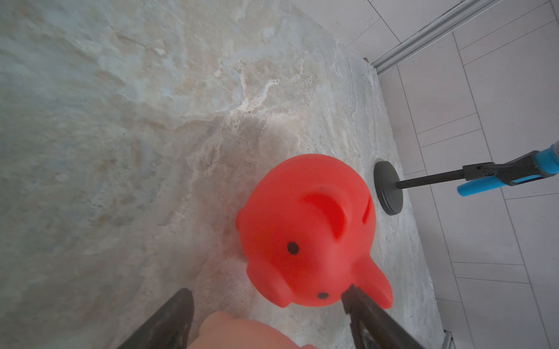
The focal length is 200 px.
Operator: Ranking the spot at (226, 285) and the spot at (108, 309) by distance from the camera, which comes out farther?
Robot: spot at (226, 285)
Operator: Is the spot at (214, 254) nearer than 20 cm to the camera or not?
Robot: Yes
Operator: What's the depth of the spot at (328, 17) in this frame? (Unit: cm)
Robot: 41.0
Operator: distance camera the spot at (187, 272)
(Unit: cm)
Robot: 14.5
